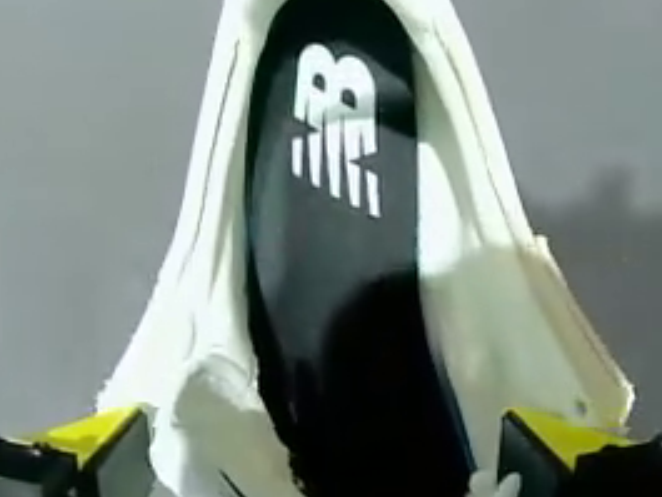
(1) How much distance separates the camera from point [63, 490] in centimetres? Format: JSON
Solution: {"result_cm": 6.8}
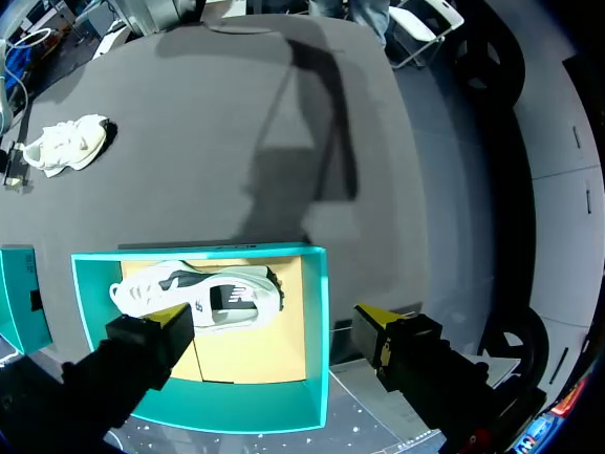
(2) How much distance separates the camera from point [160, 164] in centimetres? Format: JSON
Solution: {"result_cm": 34.9}
